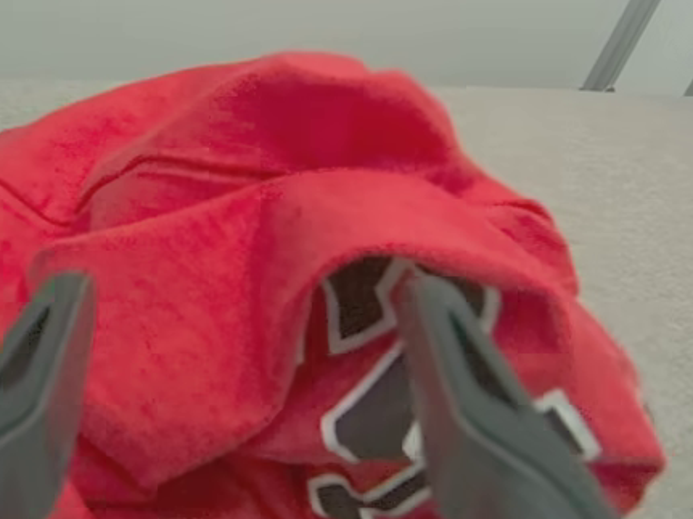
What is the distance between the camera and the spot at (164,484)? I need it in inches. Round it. 6in
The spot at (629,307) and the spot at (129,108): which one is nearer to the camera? The spot at (129,108)
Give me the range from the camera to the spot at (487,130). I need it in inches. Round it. 19in
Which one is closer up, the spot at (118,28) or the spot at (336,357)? The spot at (336,357)
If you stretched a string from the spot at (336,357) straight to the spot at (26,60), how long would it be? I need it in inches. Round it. 24in
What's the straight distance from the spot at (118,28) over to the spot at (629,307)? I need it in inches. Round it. 21in
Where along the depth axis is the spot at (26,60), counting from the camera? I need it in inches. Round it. 26in
